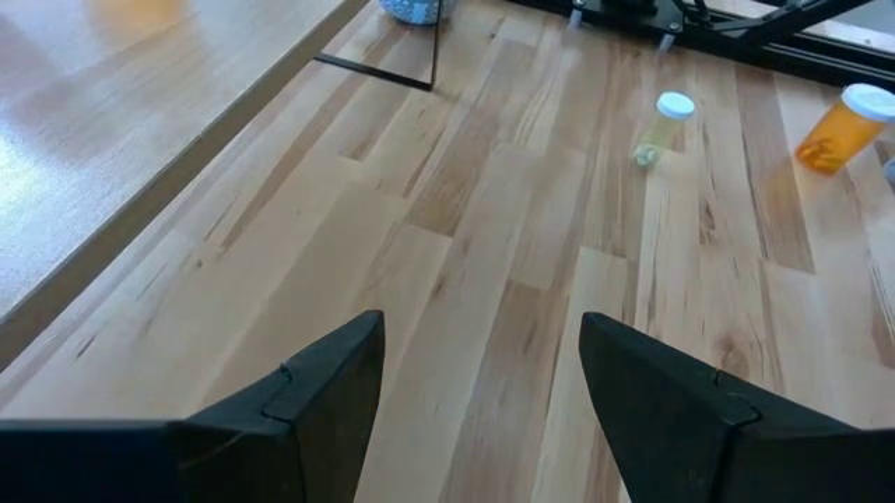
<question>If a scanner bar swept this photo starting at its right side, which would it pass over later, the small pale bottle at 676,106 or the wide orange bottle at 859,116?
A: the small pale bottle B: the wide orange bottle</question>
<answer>A</answer>
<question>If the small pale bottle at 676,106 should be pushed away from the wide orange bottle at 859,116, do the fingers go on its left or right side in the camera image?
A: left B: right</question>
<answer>B</answer>
